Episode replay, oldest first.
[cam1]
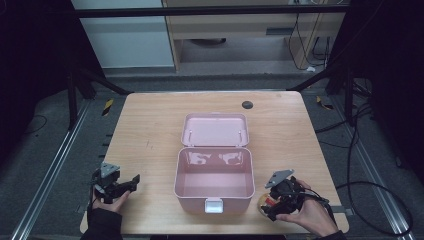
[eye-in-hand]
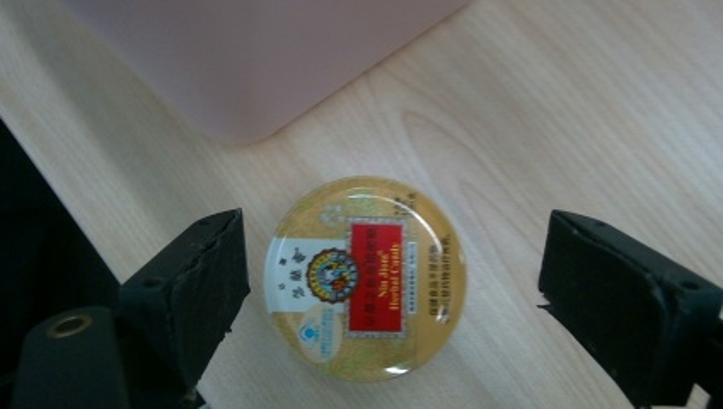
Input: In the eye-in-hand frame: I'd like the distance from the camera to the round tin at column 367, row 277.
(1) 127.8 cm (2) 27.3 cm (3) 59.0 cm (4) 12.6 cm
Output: (4) 12.6 cm
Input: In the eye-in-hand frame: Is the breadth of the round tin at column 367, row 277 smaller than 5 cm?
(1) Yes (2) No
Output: (2) No
